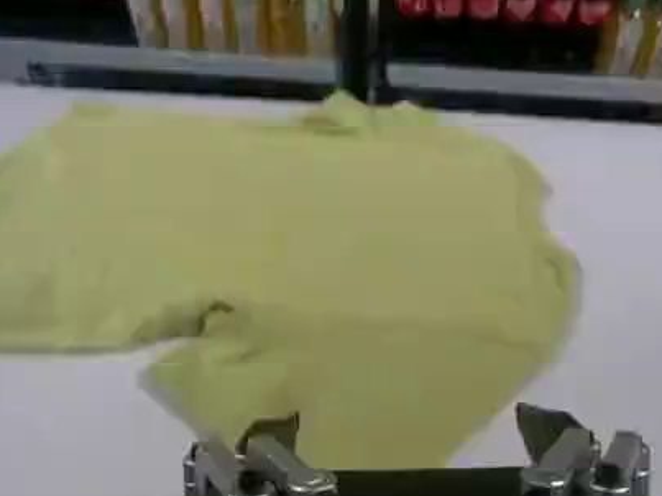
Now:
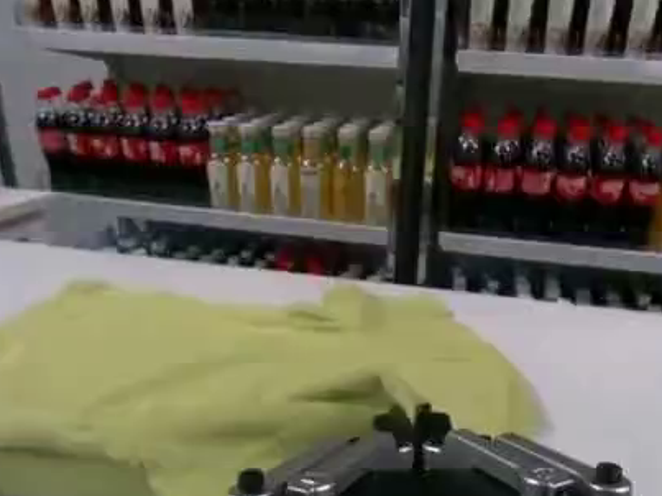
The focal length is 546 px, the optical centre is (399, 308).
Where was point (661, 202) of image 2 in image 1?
[608, 23]
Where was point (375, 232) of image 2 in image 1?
[320, 67]
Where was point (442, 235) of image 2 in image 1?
[390, 68]
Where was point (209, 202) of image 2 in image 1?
[134, 39]
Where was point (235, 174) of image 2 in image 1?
[161, 4]
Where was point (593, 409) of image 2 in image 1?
[550, 200]
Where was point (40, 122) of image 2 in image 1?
out of view
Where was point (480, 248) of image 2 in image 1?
[427, 81]
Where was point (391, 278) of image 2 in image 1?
hidden
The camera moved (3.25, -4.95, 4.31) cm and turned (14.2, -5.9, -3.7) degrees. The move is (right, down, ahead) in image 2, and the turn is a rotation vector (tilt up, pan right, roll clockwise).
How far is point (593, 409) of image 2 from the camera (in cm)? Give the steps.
Match in image 1: (550, 200)
Lens distortion: small
Corrected for the turn = (550, 200) rotated by (-14.2, 5.9, 3.7) degrees = (612, 347)
Shift in y = 347 - 409 = -62 px
Pixels from centre = 347 - 308 = 39 px
Depth = (focal length * move down - pixels from centre * move ahead) / shift = (546 * (-4.95) - 39 * 4.31) / (-62) = (-2702.7 - 168.09) / (-62) = -2870.79 / (-62) = 46.3 cm
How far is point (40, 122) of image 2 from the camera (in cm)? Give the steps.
Match in image 1: out of view, so can't triangulate
Estimated depth ≈ 124.8 cm
